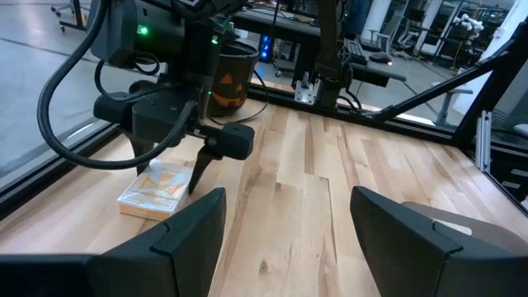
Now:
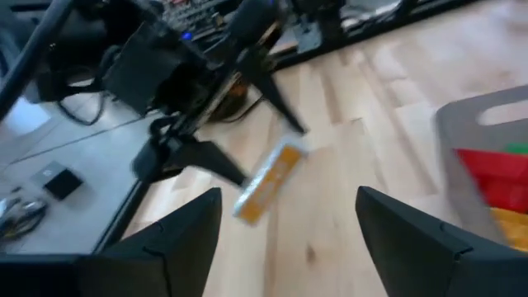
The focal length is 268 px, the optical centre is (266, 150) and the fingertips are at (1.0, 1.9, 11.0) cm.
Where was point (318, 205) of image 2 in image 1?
[279, 231]
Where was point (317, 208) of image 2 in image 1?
[277, 232]
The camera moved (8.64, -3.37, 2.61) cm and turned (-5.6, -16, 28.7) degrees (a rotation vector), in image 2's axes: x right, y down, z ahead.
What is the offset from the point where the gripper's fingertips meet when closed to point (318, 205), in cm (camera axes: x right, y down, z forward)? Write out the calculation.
In image 1: (279, 231)
Lens distortion: small
Without the rotation = (279, 231) rotated by (5.6, 16, -28.7) degrees = (387, 173)
Disparity in x = 387 − 318 = 69 px
Pixels from centre = 387 − 266 = 121 px
Depth = (focal length × move right − pixels from centre × move ahead) ÷ disparity = (268 × 8.64 − 121 × 2.61) ÷ 69 = (2315.52 − 315.81) ÷ 69 = 1999.71 ÷ 69 = 29.0 cm
Right of the camera = (x − centre x) × depth ÷ focal length = (318 − 266) × 29.0 ÷ 268 = 5.6 cm
Down from the camera = (y − centre y) × depth ÷ focal length = (205 − 150) × 29.0 ÷ 268 = 6.0 cm
Offset = (right, down, depth) − fingertips = (5.6, 6.0, 29.0) − (1.0, 1.9, 11.0) = (4.6, 4.1, 18.0) cm
Between the fingers? no
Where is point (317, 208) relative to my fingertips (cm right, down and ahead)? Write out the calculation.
In image 1: (277, 232)
Lens distortion: small
Without the rotation = (277, 232) rotated by (5.6, 16, -28.7) degrees = (385, 175)
Disparity in x = 385 − 317 = 68 px
Pixels from centre = 385 − 266 = 119 px
Depth = (focal length × move right − pixels from centre × move ahead) ÷ disparity = (268 × 8.64 − 119 × 2.61) ÷ 68 = (2315.52 − 310.59) ÷ 68 = 2004.93 ÷ 68 = 29.5 cm
Right of the camera = (x − centre x) × depth ÷ focal length = (317 − 266) × 29.5 ÷ 268 = 5.6 cm
Down from the camera = (y − centre y) × depth ÷ focal length = (208 − 150) × 29.5 ÷ 268 = 6.4 cm
Offset = (right, down, depth) − fingertips = (5.6, 6.4, 29.5) − (1.0, 1.9, 11.0) = (4.6, 4.5, 18.5) cm
Between the fingers? no
